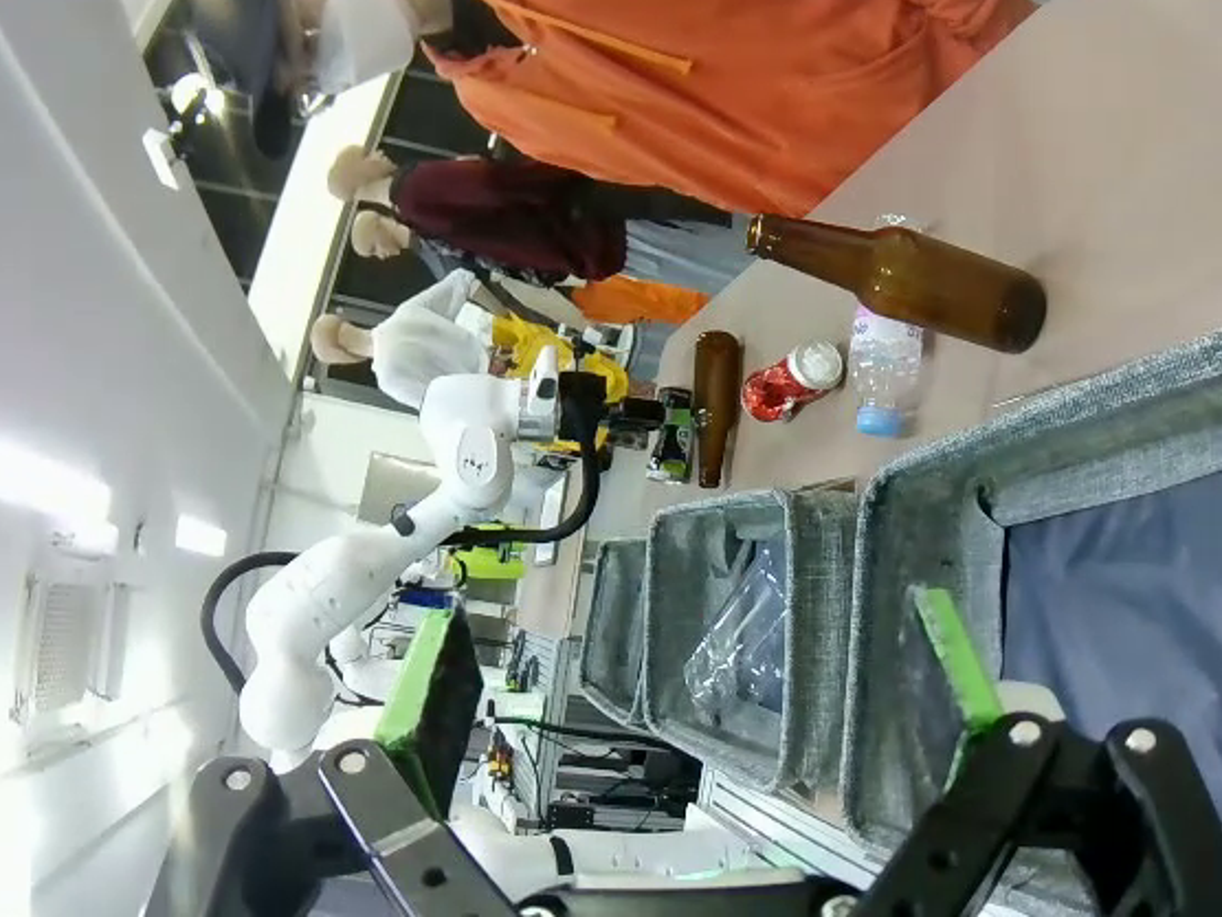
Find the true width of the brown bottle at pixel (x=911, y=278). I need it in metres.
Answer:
Around 0.051 metres
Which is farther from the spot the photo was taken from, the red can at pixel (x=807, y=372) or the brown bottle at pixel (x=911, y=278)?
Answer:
The red can
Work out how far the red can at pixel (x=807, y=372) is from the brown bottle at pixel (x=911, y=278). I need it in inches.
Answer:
Around 10.5 inches
